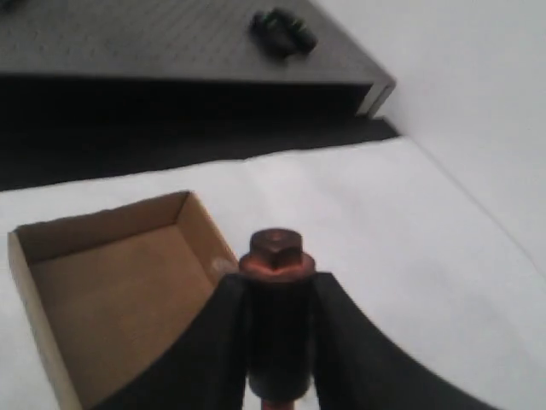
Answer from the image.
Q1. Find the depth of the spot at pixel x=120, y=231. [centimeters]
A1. 34.1 cm

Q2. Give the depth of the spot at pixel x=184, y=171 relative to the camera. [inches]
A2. 16.3 in

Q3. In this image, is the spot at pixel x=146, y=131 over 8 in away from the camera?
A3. yes

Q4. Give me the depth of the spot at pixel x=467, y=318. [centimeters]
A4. 43.3 cm

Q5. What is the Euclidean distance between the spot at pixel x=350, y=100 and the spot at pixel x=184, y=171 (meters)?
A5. 0.330 m

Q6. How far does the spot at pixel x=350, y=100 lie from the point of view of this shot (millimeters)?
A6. 645 mm

